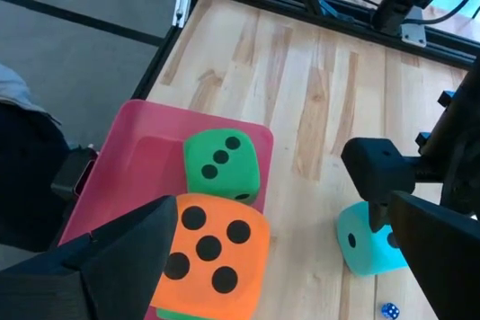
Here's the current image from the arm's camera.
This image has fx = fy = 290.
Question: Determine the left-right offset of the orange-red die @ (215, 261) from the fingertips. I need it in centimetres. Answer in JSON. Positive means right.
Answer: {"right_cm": -4.1}

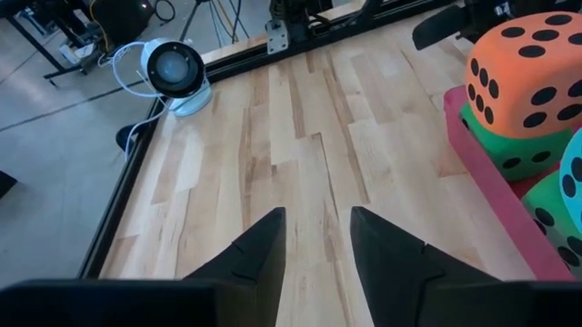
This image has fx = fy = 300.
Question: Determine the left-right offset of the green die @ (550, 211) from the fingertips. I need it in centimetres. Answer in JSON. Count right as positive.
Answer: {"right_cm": 18.4}

